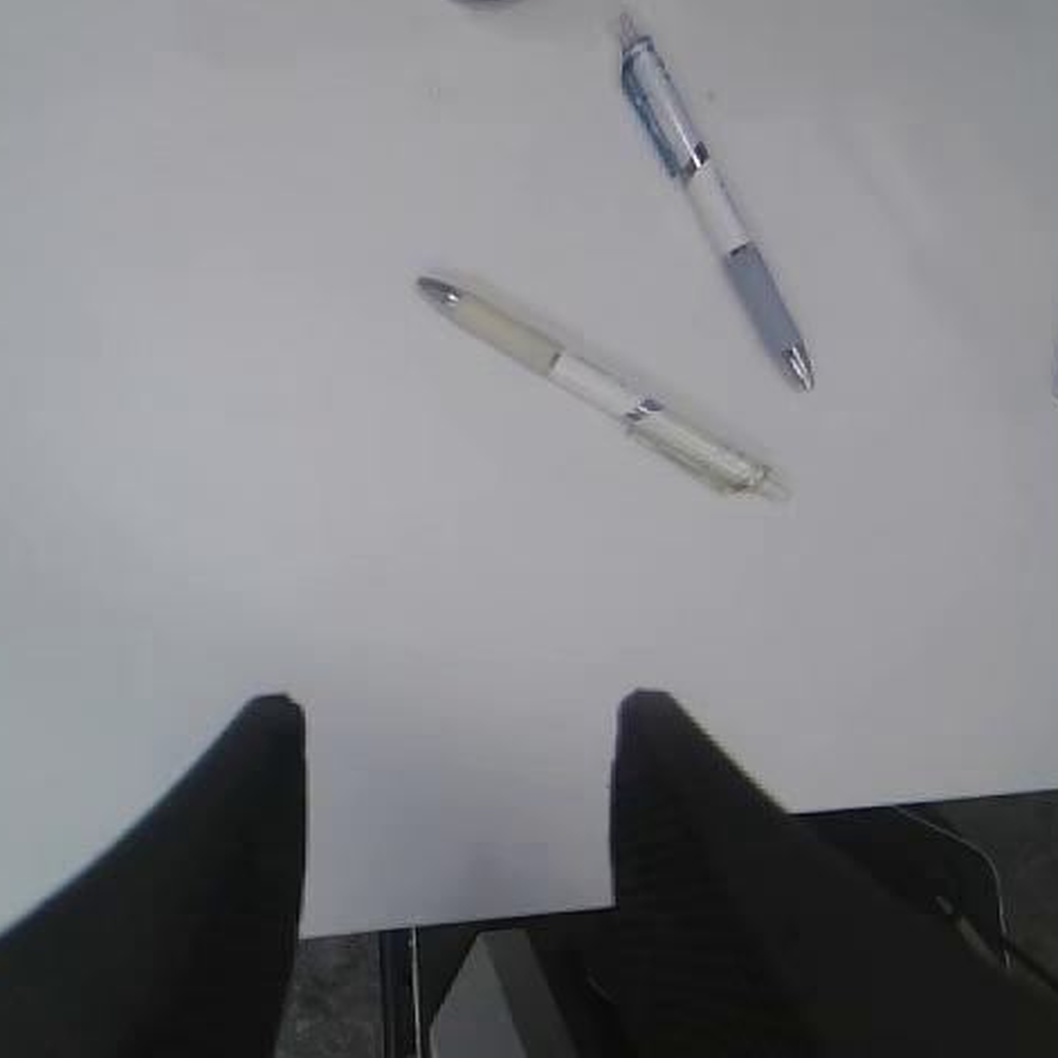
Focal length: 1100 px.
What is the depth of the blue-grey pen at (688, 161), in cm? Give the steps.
Physical span ≈ 14.7 cm
Endpoints: (617, 27), (810, 390)
Span in the image = √((810 - 617)² + (390 - 27)²) = 411 px
Distance = focal length · physical span / span in the image = 1100 · 14.7 / 411 = 39.3 cm
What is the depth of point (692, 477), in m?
0.39
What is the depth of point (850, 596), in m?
0.39
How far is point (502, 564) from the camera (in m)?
0.38
